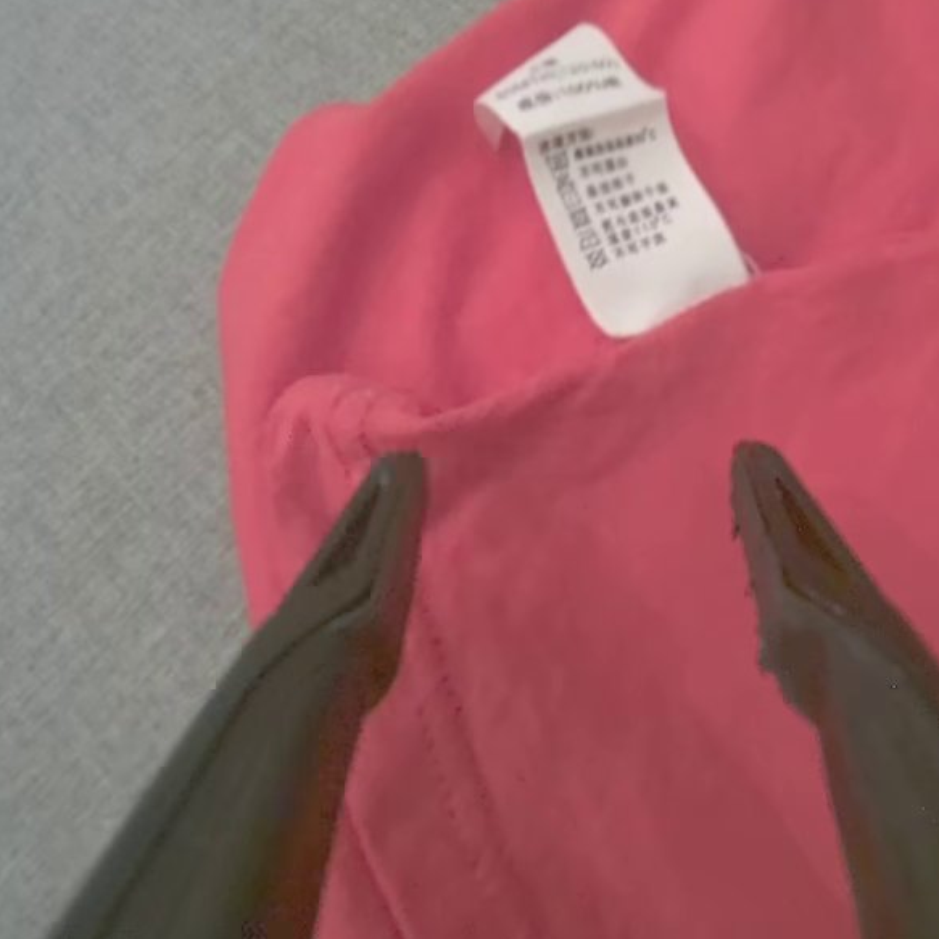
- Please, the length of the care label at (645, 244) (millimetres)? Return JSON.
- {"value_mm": 47}
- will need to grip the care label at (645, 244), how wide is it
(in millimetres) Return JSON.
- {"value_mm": 24}
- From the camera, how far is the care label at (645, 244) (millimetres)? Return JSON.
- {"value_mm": 121}
